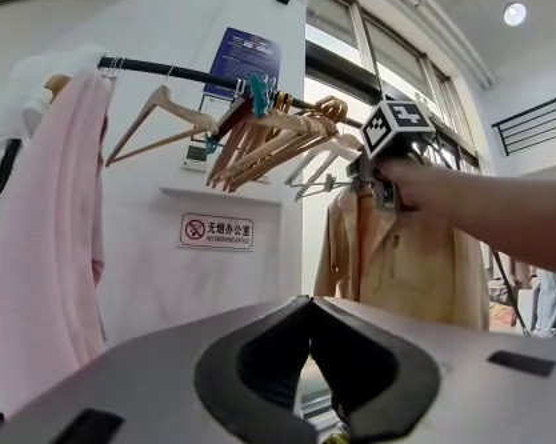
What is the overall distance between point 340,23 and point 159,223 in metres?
3.200

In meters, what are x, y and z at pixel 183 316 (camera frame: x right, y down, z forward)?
(-0.317, 0.315, 0.631)

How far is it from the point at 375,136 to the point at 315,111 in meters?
0.110

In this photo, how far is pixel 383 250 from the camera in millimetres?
462

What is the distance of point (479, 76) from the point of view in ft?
8.495

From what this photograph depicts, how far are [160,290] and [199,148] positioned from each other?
0.486m

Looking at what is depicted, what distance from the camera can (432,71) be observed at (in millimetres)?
2521

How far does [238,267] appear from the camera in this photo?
0.709m

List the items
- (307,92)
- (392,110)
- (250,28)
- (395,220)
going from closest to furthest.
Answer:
(392,110) → (395,220) → (250,28) → (307,92)

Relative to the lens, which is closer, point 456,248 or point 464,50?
point 456,248

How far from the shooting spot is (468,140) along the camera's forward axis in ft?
8.587

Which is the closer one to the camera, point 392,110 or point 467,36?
point 392,110

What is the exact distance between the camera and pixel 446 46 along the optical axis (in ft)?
7.415

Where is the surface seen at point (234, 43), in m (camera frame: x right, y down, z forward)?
(-0.242, -0.839, 0.747)

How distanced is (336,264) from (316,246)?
401 millimetres

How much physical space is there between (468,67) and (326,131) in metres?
5.761

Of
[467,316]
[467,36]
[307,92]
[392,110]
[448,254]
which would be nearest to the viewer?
[392,110]

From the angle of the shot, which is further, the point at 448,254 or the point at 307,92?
the point at 307,92

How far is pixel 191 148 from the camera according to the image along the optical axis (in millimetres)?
654

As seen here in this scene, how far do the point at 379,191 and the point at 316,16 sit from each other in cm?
288.2

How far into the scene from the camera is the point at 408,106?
0.755 feet

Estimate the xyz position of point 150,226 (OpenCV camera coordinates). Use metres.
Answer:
(-0.422, 0.020, 0.626)

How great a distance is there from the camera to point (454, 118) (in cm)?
266.5
